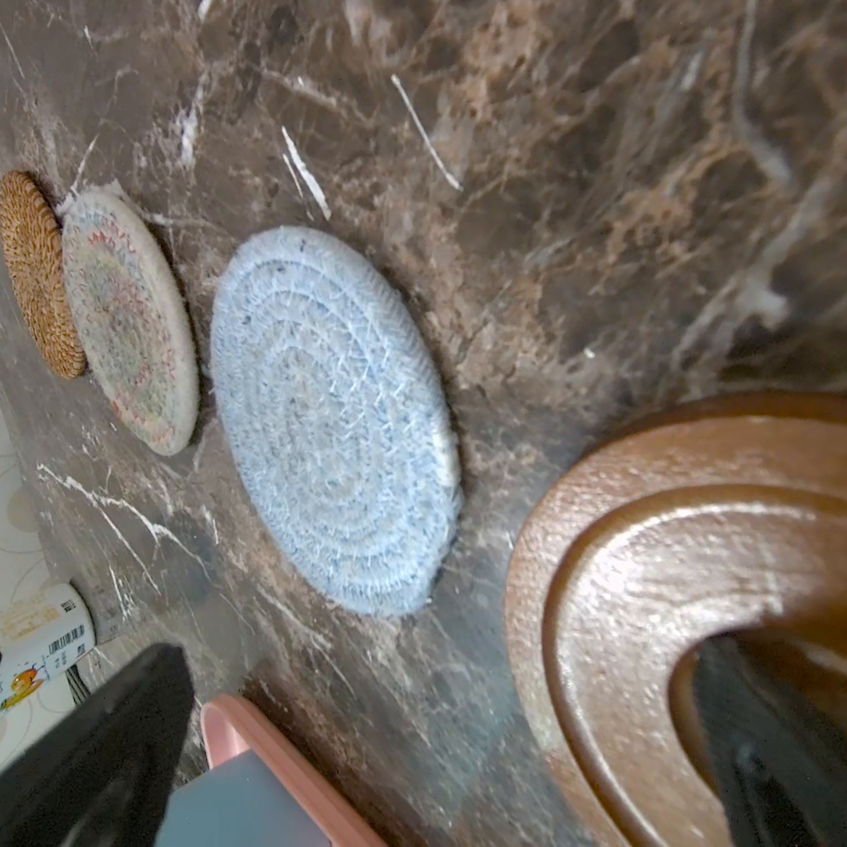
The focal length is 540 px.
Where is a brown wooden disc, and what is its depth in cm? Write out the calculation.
Location: (31, 232)
Edge pixels: (17, 171), (58, 374)
Apparent size = √((58 − 17)² + (374 − 171)²) = 207 px
Real size ≈ 10.6 cm
Depth = focal length × real size ÷ apparent size = 540 × 10.6 ÷ 207 = 27.7 cm
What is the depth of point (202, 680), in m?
0.307
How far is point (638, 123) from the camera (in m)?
0.086
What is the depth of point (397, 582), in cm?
14.9
